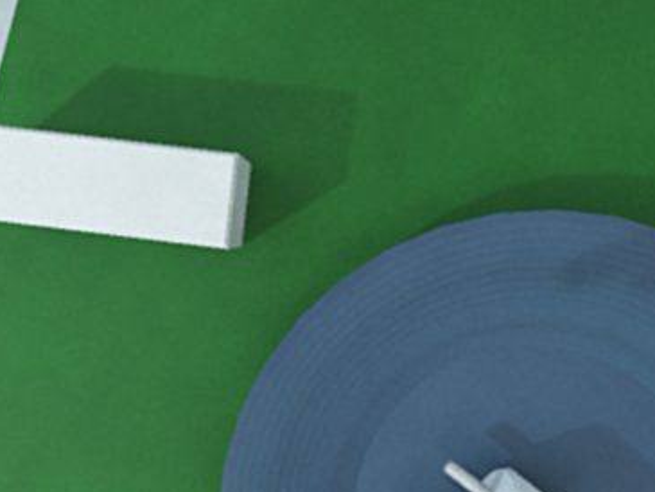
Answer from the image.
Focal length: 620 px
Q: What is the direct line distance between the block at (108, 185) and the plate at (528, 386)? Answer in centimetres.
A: roughly 14.4 centimetres
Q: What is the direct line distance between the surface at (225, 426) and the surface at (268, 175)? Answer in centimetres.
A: roughly 8.5 centimetres
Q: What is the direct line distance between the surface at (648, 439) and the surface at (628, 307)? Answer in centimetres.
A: roughly 4.5 centimetres
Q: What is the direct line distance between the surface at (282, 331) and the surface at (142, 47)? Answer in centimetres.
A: roughly 10.4 centimetres
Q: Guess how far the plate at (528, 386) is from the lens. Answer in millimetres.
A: I'd estimate 201 millimetres.
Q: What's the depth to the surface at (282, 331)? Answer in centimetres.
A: Maybe 20.6 centimetres.
